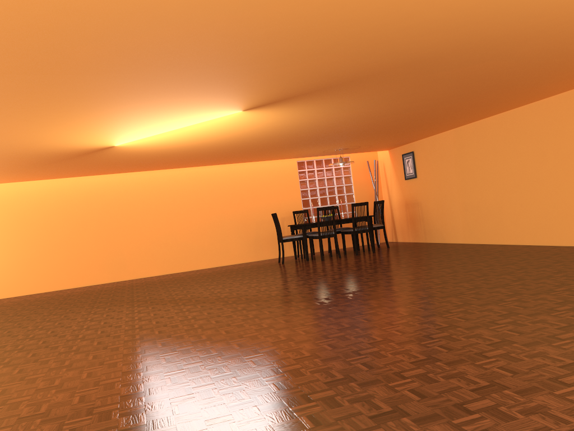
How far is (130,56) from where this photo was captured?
9.10 feet

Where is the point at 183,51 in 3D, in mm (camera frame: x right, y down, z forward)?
(-582, -919, 2796)

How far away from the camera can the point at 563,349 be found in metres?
2.18

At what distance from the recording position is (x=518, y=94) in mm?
5261

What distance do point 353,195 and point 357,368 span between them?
736cm

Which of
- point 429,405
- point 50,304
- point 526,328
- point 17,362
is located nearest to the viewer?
point 429,405

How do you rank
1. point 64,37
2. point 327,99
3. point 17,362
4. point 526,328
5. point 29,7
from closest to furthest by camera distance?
point 29,7 < point 64,37 < point 526,328 < point 17,362 < point 327,99

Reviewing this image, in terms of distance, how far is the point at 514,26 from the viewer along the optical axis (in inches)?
120

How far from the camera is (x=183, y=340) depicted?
10.7ft

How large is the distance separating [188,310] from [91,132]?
1861mm

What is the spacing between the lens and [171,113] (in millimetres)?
4219

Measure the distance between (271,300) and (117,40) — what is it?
8.58ft

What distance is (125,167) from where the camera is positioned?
7.23m

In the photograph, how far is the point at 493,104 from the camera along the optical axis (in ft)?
18.6

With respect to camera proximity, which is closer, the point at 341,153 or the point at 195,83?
the point at 195,83

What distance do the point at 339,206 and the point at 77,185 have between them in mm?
4587

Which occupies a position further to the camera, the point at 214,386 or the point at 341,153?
the point at 341,153

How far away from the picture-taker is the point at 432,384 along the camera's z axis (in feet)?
6.44

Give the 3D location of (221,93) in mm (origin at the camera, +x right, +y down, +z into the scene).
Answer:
(-497, -928, 3784)

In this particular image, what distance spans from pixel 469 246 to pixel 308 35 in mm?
5092

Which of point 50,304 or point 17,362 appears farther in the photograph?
point 50,304

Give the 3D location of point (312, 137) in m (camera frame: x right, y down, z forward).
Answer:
(0.33, -1.02, 6.51)

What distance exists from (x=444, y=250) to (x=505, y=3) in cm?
464
